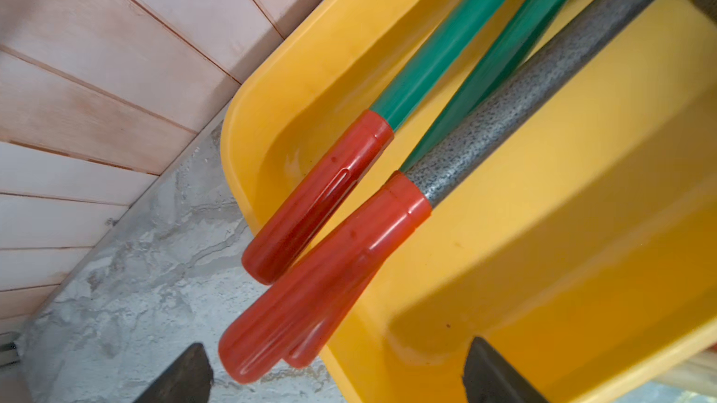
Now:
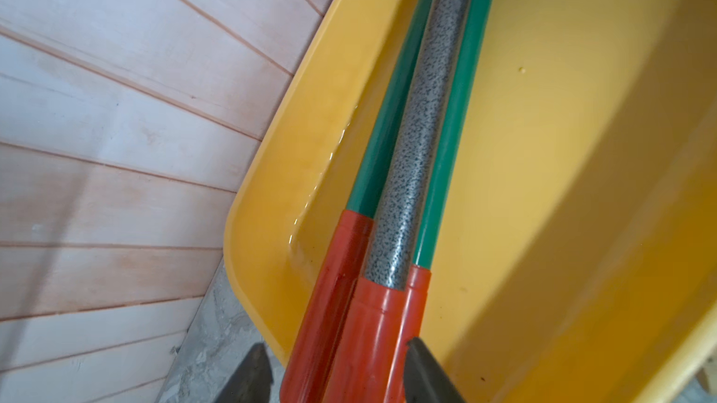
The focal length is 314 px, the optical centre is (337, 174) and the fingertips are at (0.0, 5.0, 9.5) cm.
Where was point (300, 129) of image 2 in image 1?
[343, 28]
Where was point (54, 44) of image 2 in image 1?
out of view
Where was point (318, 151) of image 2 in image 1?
[347, 59]
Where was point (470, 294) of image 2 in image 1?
[463, 251]
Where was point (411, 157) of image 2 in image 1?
[510, 103]
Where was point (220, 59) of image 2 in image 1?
out of view
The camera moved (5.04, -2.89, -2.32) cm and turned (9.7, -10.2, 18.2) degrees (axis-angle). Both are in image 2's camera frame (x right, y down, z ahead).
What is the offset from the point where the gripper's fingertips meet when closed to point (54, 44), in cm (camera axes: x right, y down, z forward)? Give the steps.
Match in image 1: out of view, so can't triangulate
Depth by eye ≈ 20.4 cm
Right of the camera ≈ -18.4 cm
Down from the camera ≈ -8.0 cm
Offset = (right, down, depth) − fingertips = (-18.4, -8.0, 20.4) − (0.0, 5.0, 9.5) = (-18.4, -13.0, 10.9) cm
Between the fingers? no
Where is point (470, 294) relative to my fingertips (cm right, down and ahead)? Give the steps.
Match in image 1: (463, 251)
Lens distortion: small
Without the rotation = (463, 251) rotated by (-9.7, 10.2, -18.2) degrees = (572, 260)
Disparity in x = 572 − 470 = 102 px
Pixels from centre = 572 − 337 = 235 px
Depth = (focal length × move right − pixels from centre × move ahead) / disparity = (314 × 5.04 − 235 × (-2.32)) / 102 = (1582.56 − (-545.2)) / 102 = 2127.76 / 102 = 20.9 cm
Right of the camera ≈ 8.8 cm
Down from the camera ≈ 7.4 cm
Offset = (right, down, depth) − fingertips = (8.8, 7.4, 20.9) − (0.0, 5.0, 9.5) = (8.8, 2.4, 11.4) cm
Between the fingers? no
